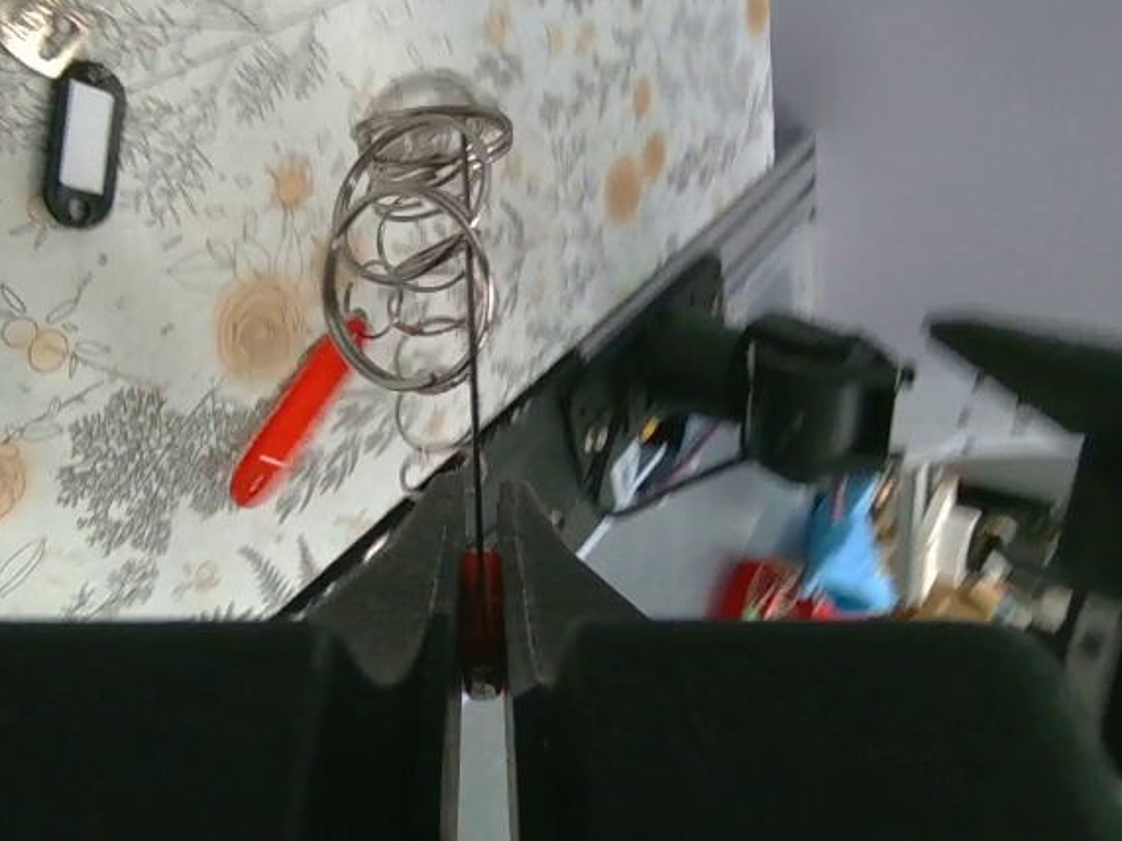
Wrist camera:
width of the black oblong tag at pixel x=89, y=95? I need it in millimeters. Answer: approx. 20 mm
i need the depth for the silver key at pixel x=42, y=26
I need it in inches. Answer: approx. 9.2 in
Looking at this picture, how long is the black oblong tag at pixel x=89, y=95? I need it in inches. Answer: approx. 1.9 in
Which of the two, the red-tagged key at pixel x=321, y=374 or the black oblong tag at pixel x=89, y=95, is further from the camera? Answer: the red-tagged key
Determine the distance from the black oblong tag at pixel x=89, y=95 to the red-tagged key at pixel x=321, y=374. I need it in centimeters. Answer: approx. 12.9 cm
